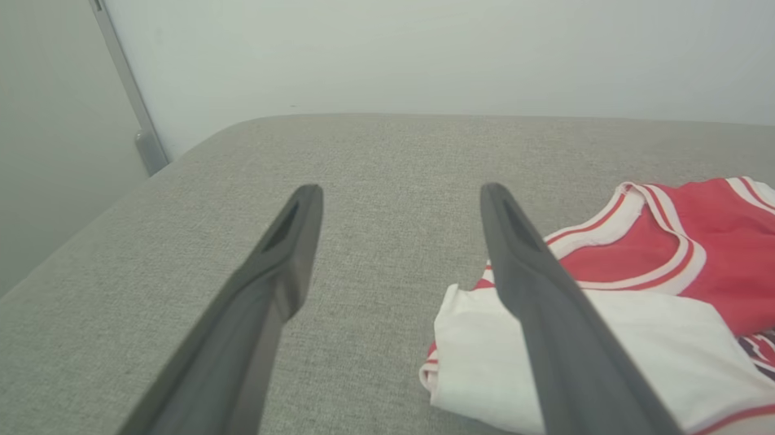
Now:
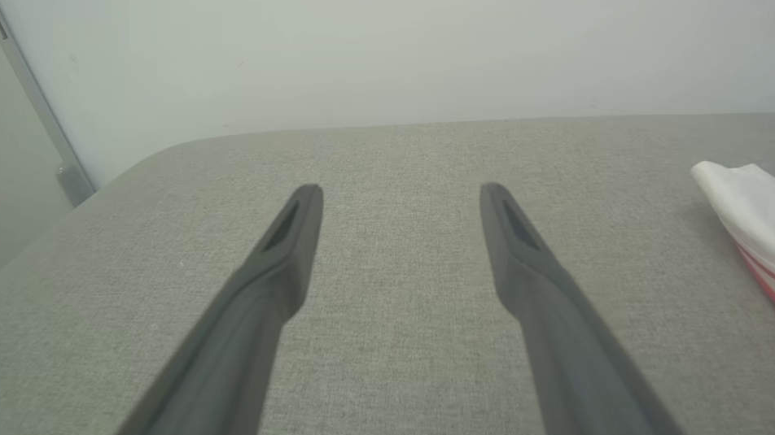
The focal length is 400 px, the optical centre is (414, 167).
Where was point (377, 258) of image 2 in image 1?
[452, 238]
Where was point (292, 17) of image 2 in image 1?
[366, 4]
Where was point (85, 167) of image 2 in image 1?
[160, 136]
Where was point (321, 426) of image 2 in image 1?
[403, 387]
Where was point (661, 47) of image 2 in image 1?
[743, 54]
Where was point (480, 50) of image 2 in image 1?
[550, 46]
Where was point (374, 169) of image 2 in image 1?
[444, 155]
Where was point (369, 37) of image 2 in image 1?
[438, 28]
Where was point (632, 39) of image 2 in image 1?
[712, 44]
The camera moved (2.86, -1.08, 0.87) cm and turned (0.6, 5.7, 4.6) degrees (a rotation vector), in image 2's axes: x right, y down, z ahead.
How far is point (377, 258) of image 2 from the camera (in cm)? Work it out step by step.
Same point in image 1: (452, 238)
Lens distortion: small
Without the rotation = (452, 238) rotated by (-0.6, -5.7, -4.6) degrees = (418, 240)
Parallax in x = 418 - 377 = 41 px
Pixels from centre = 418 - 414 = 4 px
Depth = (focal length × move right - pixels from centre × move ahead) / parallax = (400 × 2.86 - 4 × 0.87) / 41 = (1144 - 3.48) / 41 = 1140.52 / 41 = 27.8 cm
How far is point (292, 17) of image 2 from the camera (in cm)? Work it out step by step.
Same point in image 1: (366, 4)
Lens distortion: small
Without the rotation = (366, 4) rotated by (-0.6, -5.7, -4.6) degrees = (312, 12)
Parallax in x = 312 - 292 = 20 px
Pixels from centre = 312 - 414 = -102 px
Depth = (focal length × move right - pixels from centre × move ahead) / parallax = (400 × 2.86 - (-102) × 0.87) / 20 = (1144 - (-88.74)) / 20 = 1232.74 / 20 = 61.6 cm
